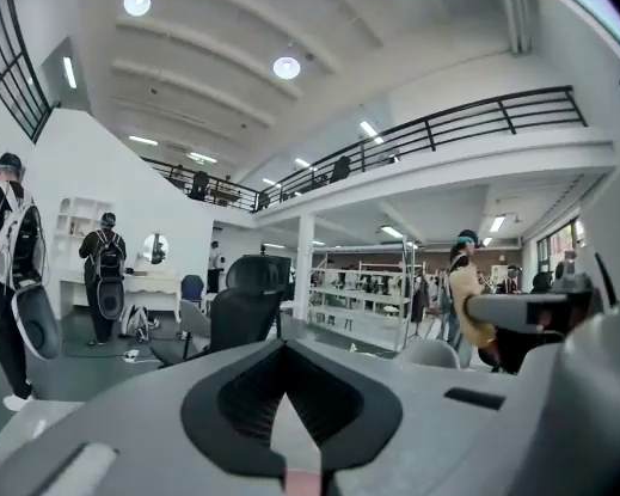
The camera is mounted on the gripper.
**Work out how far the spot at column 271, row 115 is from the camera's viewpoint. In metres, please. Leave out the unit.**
5.177

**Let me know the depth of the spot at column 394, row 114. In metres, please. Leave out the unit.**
3.480

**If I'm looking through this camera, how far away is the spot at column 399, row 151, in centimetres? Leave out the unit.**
311.2

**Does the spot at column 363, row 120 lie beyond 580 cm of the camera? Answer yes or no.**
no

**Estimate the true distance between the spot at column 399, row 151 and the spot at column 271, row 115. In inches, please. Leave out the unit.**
174.3

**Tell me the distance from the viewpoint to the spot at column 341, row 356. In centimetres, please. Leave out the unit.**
7.8

